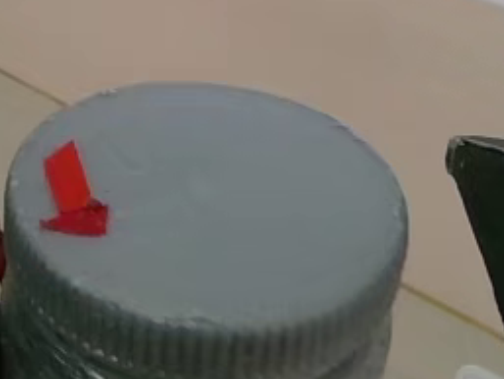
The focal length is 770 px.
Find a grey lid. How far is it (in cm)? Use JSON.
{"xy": [250, 256], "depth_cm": 7.5}
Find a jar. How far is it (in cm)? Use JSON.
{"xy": [201, 340], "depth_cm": 6.9}
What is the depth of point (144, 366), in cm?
7.1
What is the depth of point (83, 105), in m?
0.096
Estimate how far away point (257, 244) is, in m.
0.076
